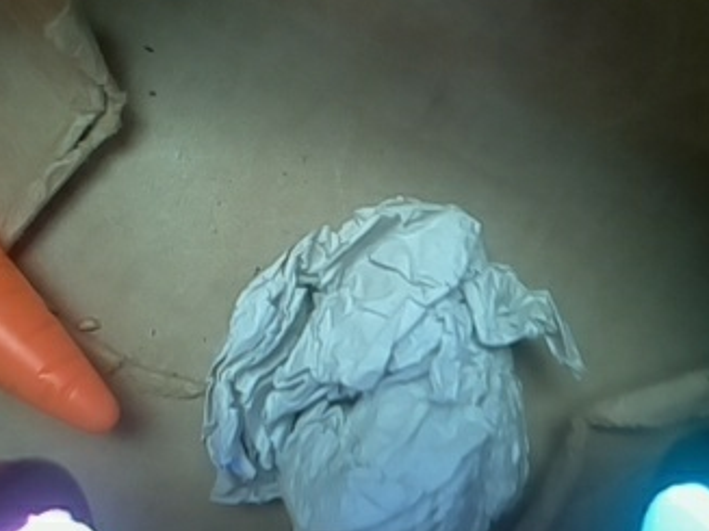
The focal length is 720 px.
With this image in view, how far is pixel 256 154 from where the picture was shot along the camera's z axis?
0.425 ft

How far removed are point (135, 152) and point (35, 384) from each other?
4.6 cm

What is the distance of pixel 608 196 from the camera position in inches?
4.98

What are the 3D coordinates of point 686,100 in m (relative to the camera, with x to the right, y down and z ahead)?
(0.054, -0.027, 0.115)

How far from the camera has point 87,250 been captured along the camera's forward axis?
0.13 metres

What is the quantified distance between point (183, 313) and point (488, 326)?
5.8cm

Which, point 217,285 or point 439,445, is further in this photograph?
point 217,285

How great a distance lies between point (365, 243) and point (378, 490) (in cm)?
3.3

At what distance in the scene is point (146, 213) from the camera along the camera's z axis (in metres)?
0.13

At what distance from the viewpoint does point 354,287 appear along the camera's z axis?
0.315 feet

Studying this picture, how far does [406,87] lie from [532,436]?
64 millimetres

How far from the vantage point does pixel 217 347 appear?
12.8cm

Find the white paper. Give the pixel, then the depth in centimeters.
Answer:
[376,408], 9.5 centimeters

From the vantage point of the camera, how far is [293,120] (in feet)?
0.43

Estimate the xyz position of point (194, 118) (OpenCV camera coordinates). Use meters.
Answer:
(-0.029, -0.027, 0.130)

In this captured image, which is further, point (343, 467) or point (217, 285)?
point (217, 285)

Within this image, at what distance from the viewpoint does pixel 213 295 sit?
5.06 inches
